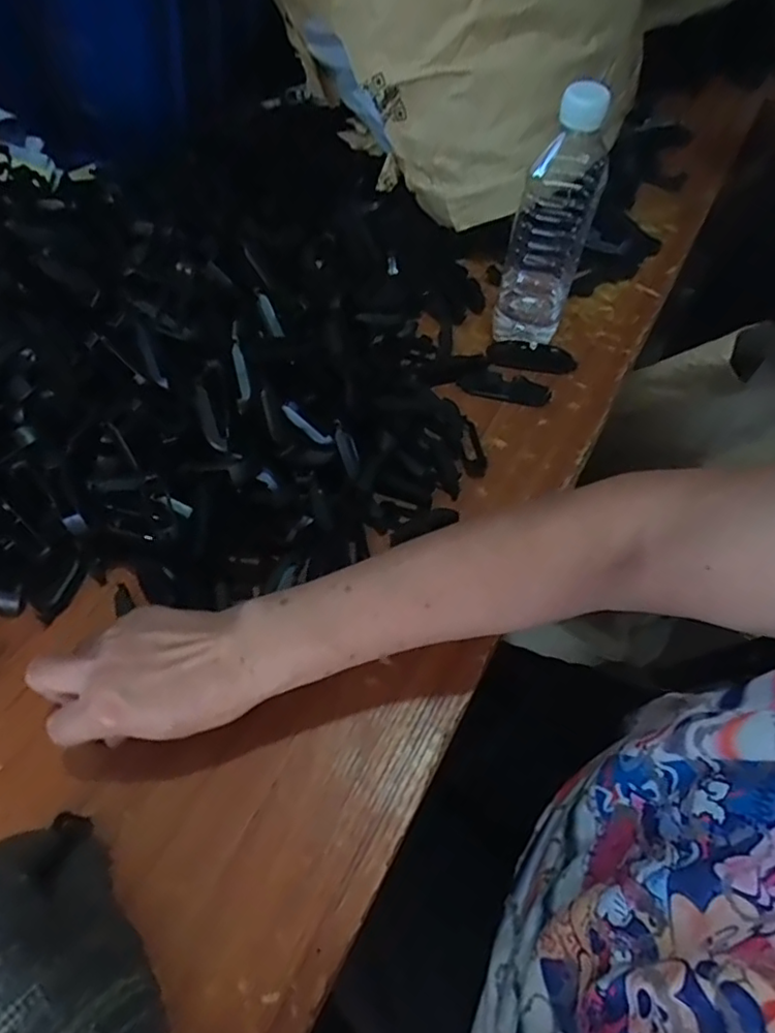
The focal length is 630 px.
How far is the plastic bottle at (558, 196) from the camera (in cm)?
52.2
